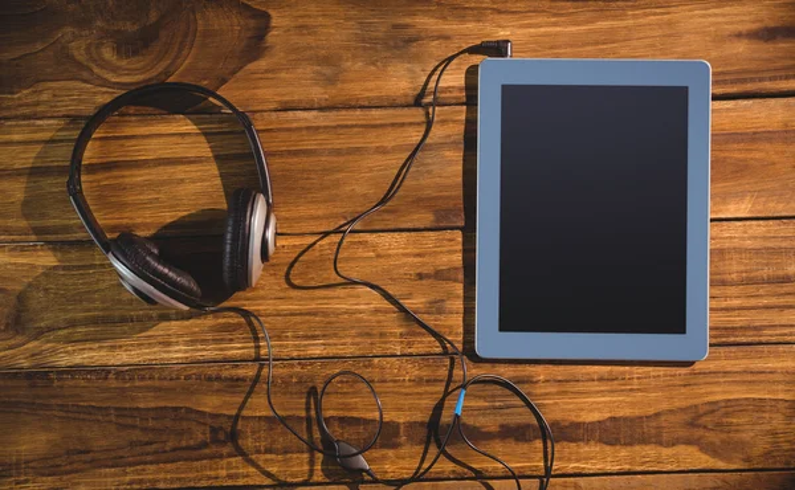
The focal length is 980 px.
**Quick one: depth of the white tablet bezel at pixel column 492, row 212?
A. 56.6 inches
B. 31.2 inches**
B.

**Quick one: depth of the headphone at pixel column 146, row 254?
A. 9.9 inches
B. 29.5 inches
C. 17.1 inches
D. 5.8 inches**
B.

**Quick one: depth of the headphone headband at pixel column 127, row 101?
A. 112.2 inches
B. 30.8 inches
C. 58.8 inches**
B.

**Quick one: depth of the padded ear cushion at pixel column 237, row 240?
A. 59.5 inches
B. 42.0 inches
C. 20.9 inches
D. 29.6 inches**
D.

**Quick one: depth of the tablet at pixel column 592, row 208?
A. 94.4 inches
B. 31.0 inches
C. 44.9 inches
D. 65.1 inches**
B.

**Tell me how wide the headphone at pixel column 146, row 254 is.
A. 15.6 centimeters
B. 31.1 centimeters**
A.

